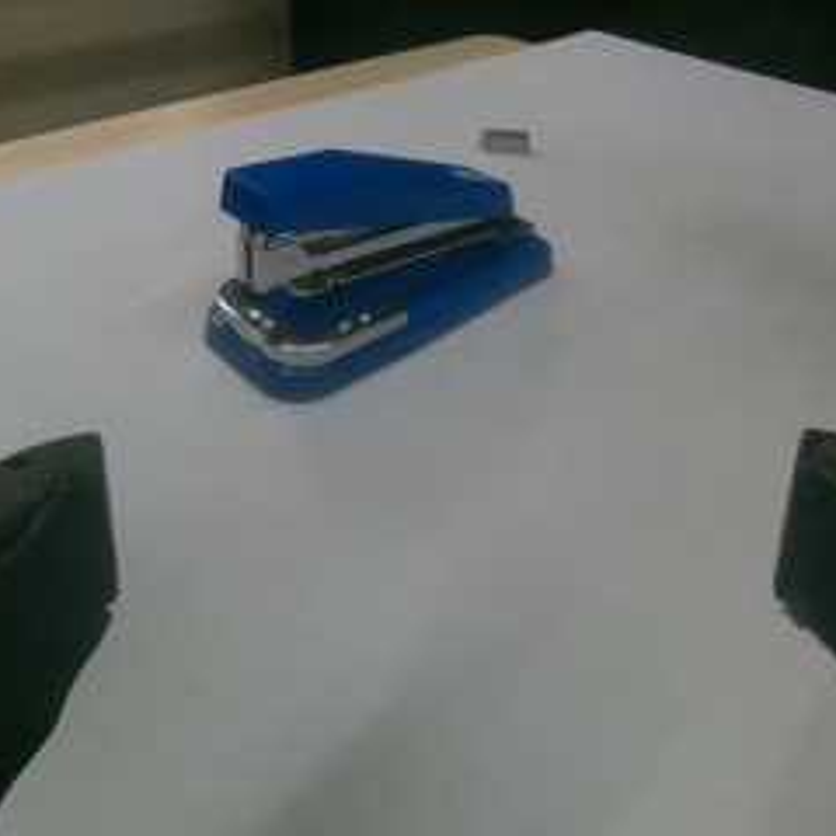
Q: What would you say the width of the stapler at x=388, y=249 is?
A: 69 millimetres
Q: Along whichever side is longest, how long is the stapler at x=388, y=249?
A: 108 millimetres
